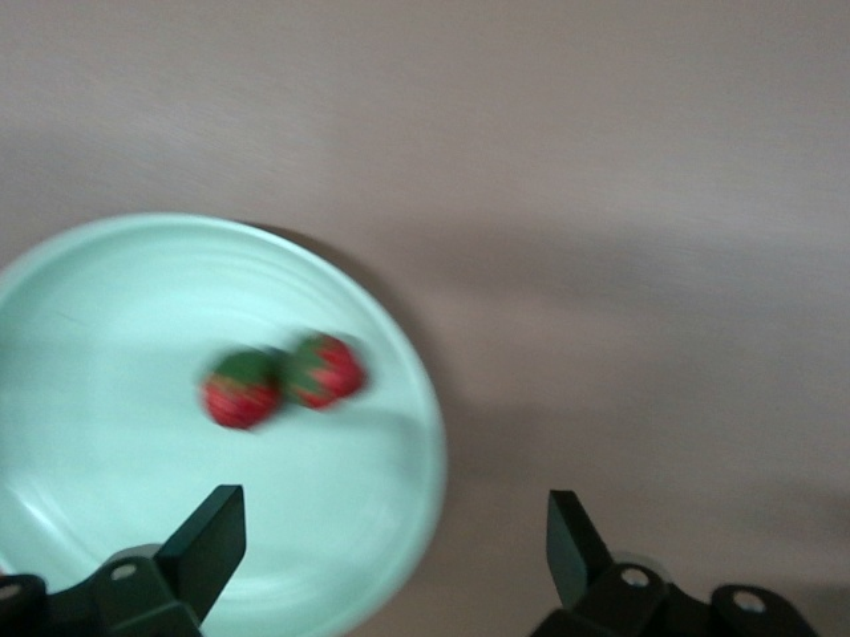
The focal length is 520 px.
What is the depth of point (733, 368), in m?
0.238
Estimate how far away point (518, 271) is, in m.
0.224
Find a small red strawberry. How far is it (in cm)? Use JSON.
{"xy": [241, 390], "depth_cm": 20.4}
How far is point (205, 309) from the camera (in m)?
0.217
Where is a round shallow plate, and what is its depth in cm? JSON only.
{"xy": [120, 311], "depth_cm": 21.5}
